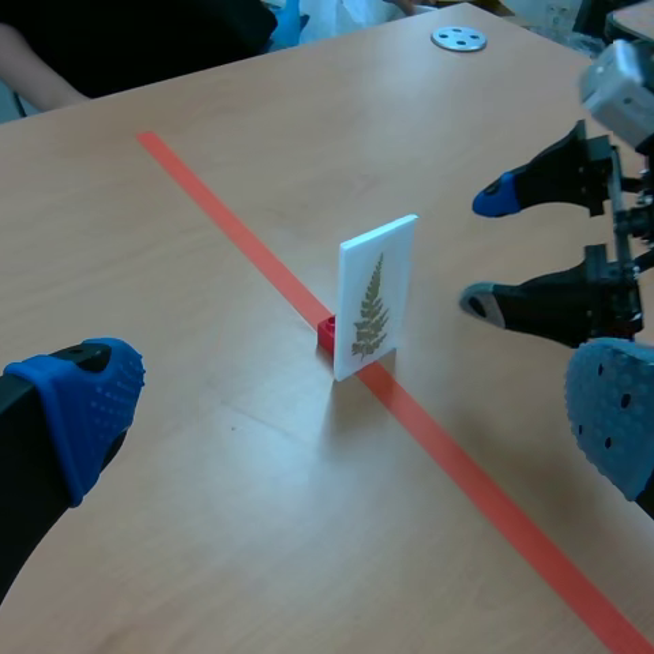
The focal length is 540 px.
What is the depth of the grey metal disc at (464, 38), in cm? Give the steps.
Actual size: about 7.5 cm
Edges: (432, 38), (485, 38)
Size in the image = 485 - 432 = 53 px
Distance from the camera = focal length * actual size / size in the image = 540 * 7.5 / 53 = 76.4 cm
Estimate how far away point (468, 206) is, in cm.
49.9
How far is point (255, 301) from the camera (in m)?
0.408
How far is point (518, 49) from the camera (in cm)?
73.0
